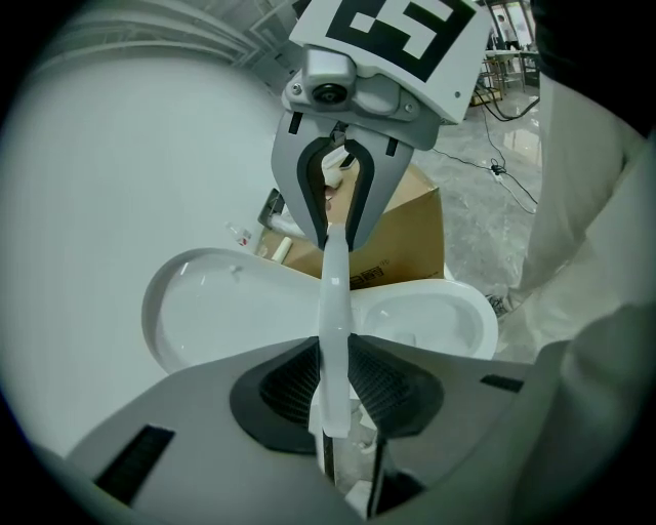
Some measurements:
Can you estimate how far the bowl @ x=432, y=319 is from the seat @ x=334, y=297? Measure in millimeters. A rough figure will do.
The distance is about 576 mm.
Pixel x=324, y=289 is how far from the camera? Measure in millimeters. A rough figure will do.
Roughly 123 mm.
If you measured from the camera, would the bowl @ x=432, y=319 or pixel x=268, y=125 be closer?
The bowl @ x=432, y=319 is the nearer one.
For the seat @ x=334, y=297 and pixel x=268, y=172, which is farther from the camera?
Pixel x=268, y=172 is more distant.
From pixel x=331, y=126, how far is pixel x=268, y=125? Measure in millimeters. A rough figure will do.
Best guess: 2029 mm.
Check which of pixel x=309, y=294 and pixel x=222, y=173 is farther from the camera.
Pixel x=222, y=173 is farther.
Judging from the image, how far is pixel x=309, y=294 from pixel x=222, y=173? Measure in millimeters. A rough figure will do.
Somewhere around 809 mm.
Checking: how far is pixel x=317, y=297 from pixel x=268, y=172? Measure in millimeters. A rough figure will do.
Roughly 1040 mm.
